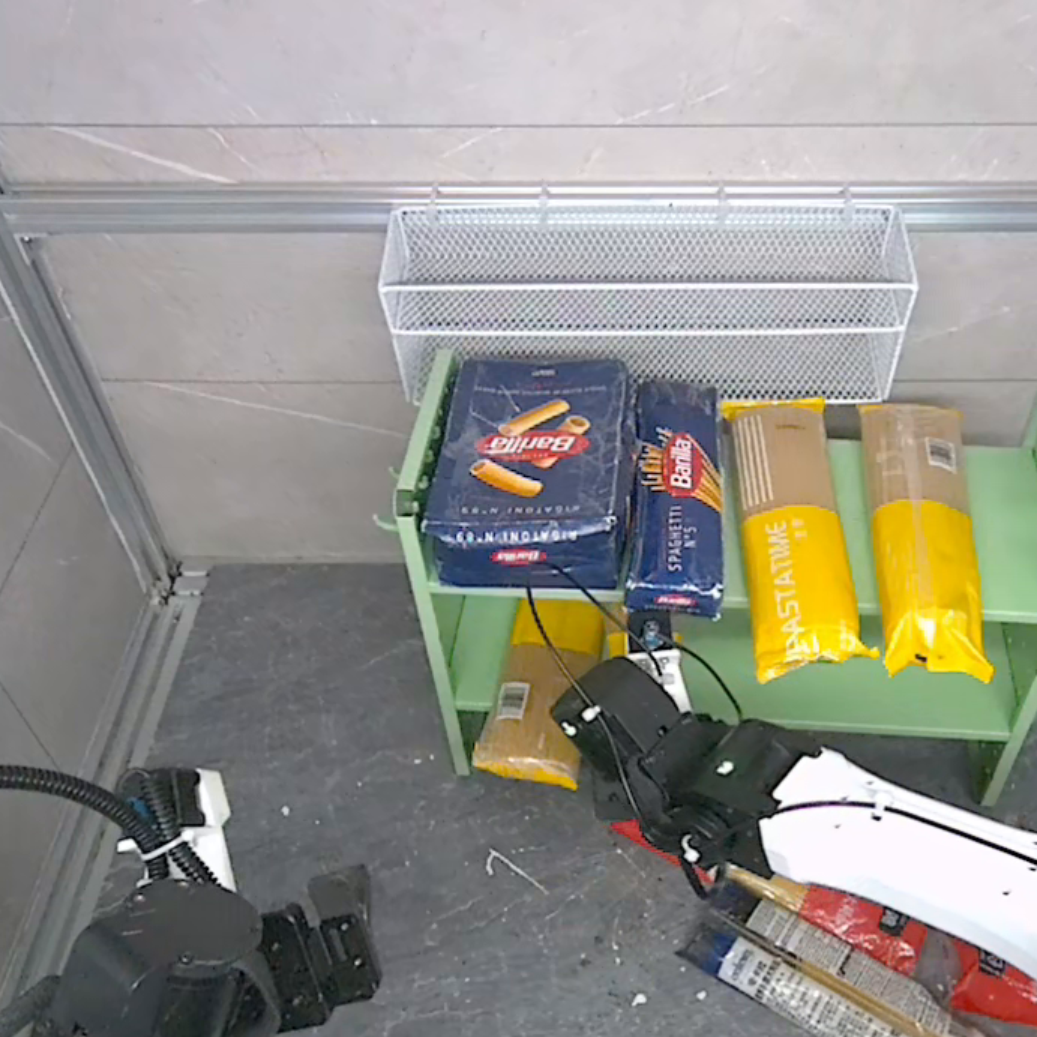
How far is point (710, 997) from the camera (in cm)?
91.4
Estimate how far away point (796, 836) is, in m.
0.590
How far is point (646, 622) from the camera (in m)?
0.763
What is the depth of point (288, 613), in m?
1.188
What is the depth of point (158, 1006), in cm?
42.3
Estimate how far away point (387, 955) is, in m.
0.935
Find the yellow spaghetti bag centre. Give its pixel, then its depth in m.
(931, 583), 0.800 m
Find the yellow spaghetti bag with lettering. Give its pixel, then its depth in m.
(805, 604), 0.787 m
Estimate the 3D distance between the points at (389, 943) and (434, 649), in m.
0.263
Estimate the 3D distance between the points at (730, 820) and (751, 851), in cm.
2.3
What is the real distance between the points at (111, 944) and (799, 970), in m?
0.600
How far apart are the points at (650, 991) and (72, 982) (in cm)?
56.9
